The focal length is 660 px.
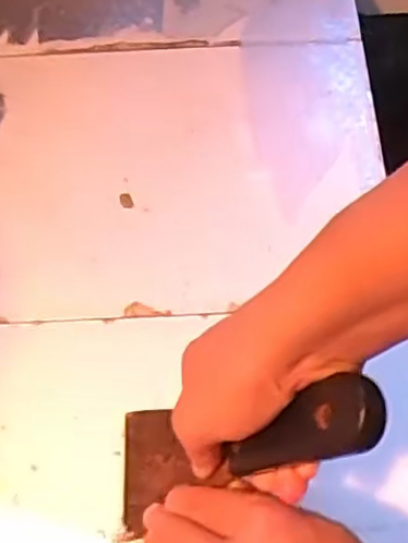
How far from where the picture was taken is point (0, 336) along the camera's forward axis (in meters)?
0.47

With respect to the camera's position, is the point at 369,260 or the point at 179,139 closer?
the point at 369,260

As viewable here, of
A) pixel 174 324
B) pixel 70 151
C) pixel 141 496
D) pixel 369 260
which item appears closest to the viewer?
pixel 369 260

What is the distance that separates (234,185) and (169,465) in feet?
0.69

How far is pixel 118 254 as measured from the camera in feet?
1.59

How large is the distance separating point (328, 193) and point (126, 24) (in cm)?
25.1

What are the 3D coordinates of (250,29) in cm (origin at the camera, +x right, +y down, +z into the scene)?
(4.1, -21.8, 57.0)

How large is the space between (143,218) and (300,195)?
120 mm

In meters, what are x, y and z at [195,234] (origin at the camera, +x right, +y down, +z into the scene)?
(-0.006, -0.028, 0.488)

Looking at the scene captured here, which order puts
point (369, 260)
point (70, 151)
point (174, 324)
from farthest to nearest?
point (70, 151)
point (174, 324)
point (369, 260)

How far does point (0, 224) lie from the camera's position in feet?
1.63

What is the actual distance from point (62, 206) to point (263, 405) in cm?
25.9

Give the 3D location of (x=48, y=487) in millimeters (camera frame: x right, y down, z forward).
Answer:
(-93, 129, 426)

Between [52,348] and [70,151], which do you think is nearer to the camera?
[52,348]

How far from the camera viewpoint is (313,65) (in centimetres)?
54.5

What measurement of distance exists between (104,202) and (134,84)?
120 mm

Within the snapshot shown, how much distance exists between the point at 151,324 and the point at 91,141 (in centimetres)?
16.6

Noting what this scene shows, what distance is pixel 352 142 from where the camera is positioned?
0.51m

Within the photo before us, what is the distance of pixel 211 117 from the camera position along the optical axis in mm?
535

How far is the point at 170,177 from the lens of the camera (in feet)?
1.67

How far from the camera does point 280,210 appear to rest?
49.0 centimetres

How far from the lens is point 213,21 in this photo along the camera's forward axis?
1.883ft

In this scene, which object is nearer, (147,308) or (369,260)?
(369,260)
